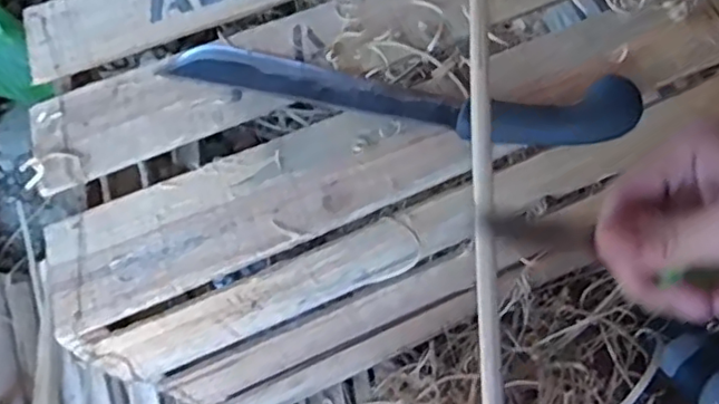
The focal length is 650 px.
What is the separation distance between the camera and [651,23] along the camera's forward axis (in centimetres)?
51.4

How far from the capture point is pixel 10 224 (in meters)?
1.020

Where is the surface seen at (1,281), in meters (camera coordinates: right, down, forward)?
(-0.465, 0.100, 0.967)

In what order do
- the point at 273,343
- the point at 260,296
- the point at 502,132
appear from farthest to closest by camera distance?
the point at 273,343
the point at 260,296
the point at 502,132

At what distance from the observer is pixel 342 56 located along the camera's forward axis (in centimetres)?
55.7

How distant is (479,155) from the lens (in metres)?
0.289

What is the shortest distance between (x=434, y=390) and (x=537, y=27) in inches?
20.47

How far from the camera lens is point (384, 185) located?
19.89 inches

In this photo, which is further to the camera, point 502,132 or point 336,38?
point 336,38

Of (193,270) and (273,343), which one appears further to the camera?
(273,343)

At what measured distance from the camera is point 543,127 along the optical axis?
0.481m

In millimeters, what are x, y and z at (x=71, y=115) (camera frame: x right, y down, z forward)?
(-236, -75, 587)

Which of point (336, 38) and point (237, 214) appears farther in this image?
point (336, 38)

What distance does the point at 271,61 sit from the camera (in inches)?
22.52

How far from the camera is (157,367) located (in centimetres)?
58.2

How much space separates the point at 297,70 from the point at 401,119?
0.108 m

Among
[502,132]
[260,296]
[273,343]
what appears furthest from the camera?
[273,343]

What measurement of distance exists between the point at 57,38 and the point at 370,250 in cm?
35.2

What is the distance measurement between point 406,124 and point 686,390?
0.437m

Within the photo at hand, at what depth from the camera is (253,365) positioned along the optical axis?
65.3 centimetres

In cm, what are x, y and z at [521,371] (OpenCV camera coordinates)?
(18.3, 18.9, 73.4)

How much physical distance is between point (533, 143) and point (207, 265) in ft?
0.846

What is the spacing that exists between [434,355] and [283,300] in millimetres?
281
